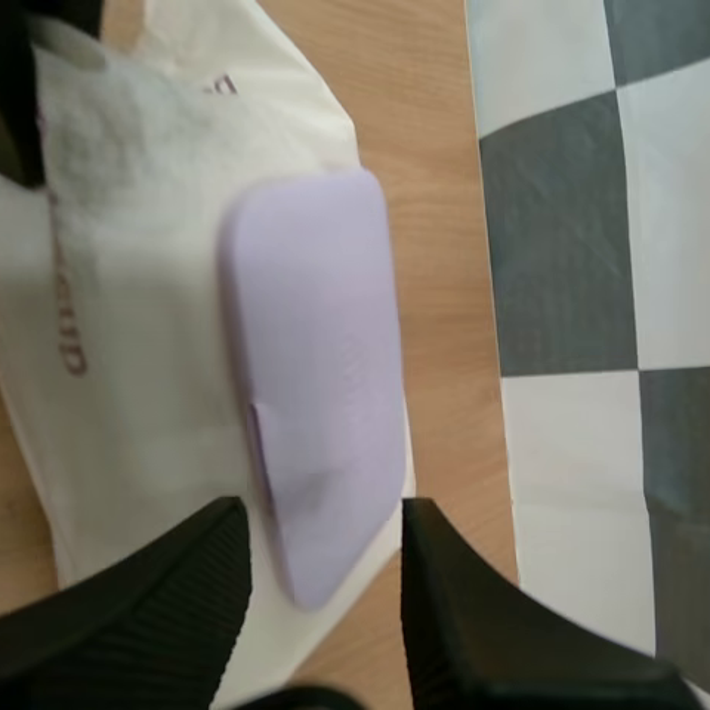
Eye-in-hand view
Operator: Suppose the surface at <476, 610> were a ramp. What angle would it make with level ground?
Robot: 84°
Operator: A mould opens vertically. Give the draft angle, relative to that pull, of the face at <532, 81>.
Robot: 8°
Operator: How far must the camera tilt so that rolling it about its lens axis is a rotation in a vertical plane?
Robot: 51°
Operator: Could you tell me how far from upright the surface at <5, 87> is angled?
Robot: 35°
